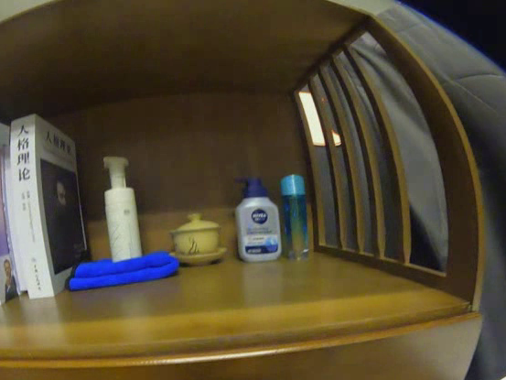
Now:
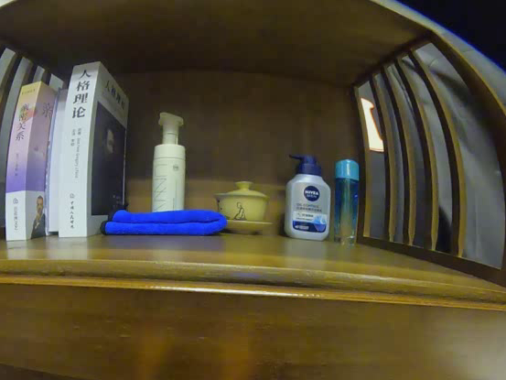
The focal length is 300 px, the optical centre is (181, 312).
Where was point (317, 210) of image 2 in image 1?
[266, 231]
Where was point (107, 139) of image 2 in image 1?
[58, 193]
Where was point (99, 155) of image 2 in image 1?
[52, 212]
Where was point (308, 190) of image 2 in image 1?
[256, 214]
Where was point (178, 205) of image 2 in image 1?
[135, 249]
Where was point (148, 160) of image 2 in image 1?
[101, 205]
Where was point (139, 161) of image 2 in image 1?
[94, 204]
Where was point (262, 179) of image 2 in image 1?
[212, 203]
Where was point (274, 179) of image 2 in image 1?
[224, 201]
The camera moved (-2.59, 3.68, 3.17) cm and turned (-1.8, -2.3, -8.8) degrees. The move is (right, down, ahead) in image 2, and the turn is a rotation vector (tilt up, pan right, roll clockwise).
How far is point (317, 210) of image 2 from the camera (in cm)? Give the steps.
Same point in image 1: (266, 231)
Lens distortion: too large to triangulate
Depth by eye ≈ 34.7 cm
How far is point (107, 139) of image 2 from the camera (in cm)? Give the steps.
Same point in image 1: (58, 193)
Lens distortion: too large to triangulate
Depth by eye ≈ 30.6 cm
